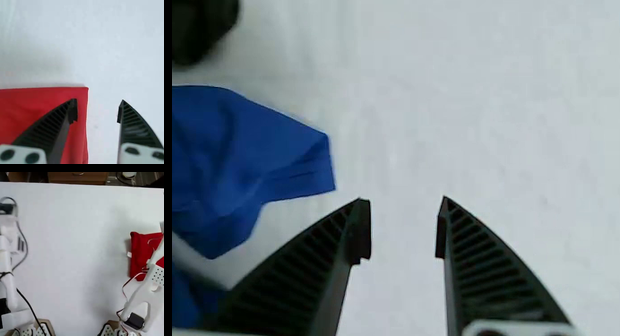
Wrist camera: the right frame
Along the viewing direction, how far away is the spot at pixel (280, 207), in inches? Round it. Reply in plain English.
The spot at pixel (280, 207) lies at roughly 9 inches from the camera.
Along the viewing direction, how far away is the spot at pixel (193, 224), in inches? Round it. Reply in plain English.
The spot at pixel (193, 224) lies at roughly 8 inches from the camera.
Along the viewing direction, how far away is the spot at pixel (541, 306), in inches? Round it. Reply in plain English.
The spot at pixel (541, 306) lies at roughly 3 inches from the camera.
Along the viewing direction, how far away is the spot at pixel (254, 327), in inches? Round it. Reply in plain English.
The spot at pixel (254, 327) lies at roughly 3 inches from the camera.
